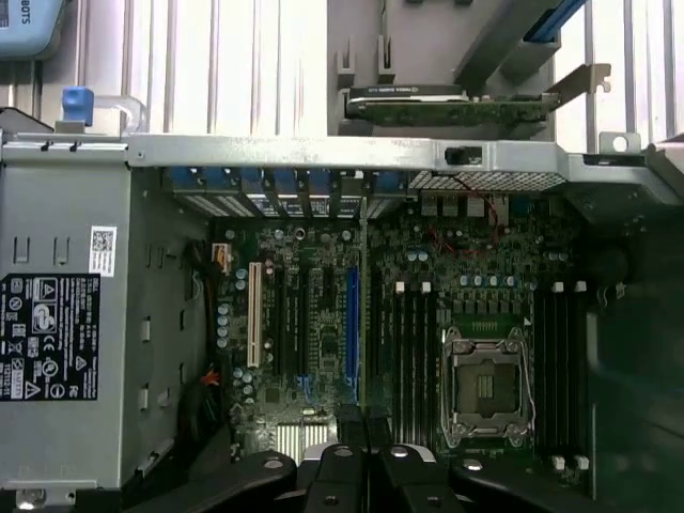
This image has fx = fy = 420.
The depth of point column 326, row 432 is 0.350 metres.
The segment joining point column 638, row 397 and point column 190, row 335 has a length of 0.337 metres.
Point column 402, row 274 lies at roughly 0.365 metres from the camera.
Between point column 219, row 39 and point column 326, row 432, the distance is 0.366 metres.
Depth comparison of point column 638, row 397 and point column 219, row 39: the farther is point column 219, row 39.
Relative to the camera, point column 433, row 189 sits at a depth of 0.333 metres.
